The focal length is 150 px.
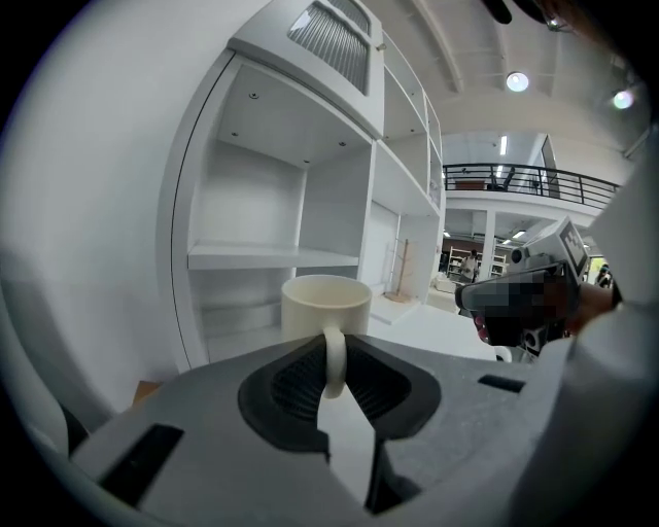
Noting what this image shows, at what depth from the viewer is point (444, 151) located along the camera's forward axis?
133.92 inches

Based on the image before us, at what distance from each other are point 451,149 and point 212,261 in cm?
577.2

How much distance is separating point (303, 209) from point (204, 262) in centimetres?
34.0

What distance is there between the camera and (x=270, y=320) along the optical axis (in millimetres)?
429

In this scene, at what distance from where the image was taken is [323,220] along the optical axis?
36.3 cm

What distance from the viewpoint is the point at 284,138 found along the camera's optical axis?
0.264 meters

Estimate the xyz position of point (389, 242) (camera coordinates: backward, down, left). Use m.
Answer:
(-0.880, -0.116, -0.346)

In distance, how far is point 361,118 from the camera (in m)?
0.210

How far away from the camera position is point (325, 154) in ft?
1.059

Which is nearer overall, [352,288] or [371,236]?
[352,288]

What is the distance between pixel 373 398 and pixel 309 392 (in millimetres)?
40

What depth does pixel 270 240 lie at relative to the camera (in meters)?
0.407

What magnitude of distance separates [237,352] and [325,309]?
1.096 feet

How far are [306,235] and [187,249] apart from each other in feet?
1.031

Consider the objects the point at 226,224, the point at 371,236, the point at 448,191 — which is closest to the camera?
the point at 226,224

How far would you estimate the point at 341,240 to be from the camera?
32.2 cm

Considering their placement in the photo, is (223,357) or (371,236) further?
(371,236)

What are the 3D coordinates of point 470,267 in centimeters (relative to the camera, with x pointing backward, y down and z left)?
(-360.0, 14.9, -400.7)

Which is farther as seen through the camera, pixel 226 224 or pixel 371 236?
pixel 371 236

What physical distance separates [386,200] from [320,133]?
19.74 inches

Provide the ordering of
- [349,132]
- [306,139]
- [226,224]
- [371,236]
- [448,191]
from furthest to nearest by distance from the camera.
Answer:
[448,191] → [371,236] → [226,224] → [306,139] → [349,132]

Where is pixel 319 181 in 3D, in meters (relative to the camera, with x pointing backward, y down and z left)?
(-0.373, -0.207, 0.029)

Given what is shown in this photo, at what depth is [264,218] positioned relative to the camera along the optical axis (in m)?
0.384
